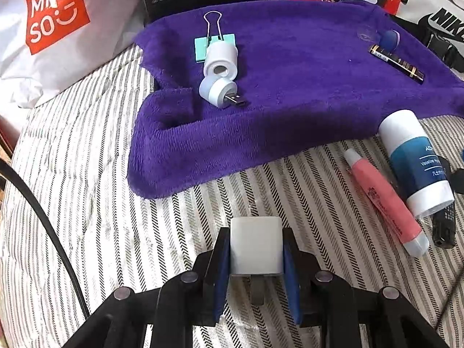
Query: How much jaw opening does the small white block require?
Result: 1.0in
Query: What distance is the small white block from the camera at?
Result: 4.0in
